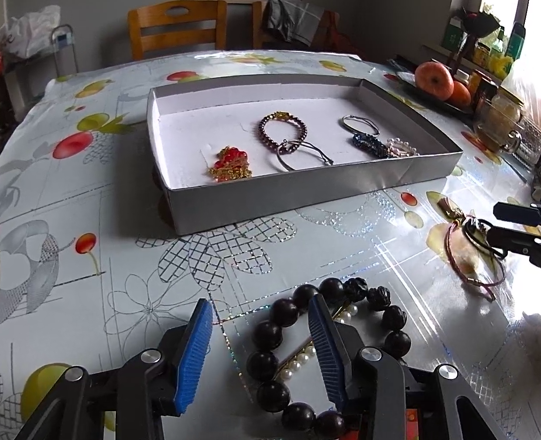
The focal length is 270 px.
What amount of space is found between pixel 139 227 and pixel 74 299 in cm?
6.5

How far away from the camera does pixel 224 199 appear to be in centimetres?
15.4

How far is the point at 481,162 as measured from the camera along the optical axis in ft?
1.063

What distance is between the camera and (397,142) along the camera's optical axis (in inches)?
10.84

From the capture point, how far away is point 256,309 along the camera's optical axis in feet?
0.446

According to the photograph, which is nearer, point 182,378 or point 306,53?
point 182,378

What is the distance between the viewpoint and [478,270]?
0.561 ft

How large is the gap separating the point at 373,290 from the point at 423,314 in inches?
1.66

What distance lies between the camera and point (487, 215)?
226mm

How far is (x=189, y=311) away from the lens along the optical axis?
13.1 cm

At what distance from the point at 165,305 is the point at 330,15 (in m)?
1.399

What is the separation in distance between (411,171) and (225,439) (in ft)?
0.785

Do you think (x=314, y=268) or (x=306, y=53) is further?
(x=306, y=53)

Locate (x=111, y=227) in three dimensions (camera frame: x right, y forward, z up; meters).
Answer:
(-0.109, 0.162, -0.004)

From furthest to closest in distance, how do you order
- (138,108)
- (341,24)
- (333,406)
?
(341,24) > (138,108) > (333,406)

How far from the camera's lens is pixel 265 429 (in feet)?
0.306

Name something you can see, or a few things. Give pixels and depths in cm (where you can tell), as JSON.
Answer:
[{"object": "red-gold charm", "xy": [229, 164], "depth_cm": 20.1}, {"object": "dark wooden bead bracelet", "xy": [267, 335]}, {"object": "pearl strand", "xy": [301, 358]}, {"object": "shallow white box", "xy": [304, 194], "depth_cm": 17.9}]

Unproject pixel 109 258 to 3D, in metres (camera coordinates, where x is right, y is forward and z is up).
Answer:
(-0.101, 0.145, -0.023)
